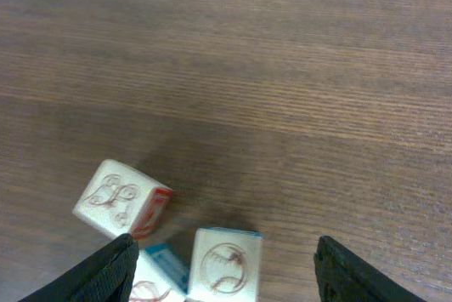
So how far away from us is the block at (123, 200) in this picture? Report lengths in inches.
roughly 5.2in

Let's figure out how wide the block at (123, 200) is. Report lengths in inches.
roughly 1.6in

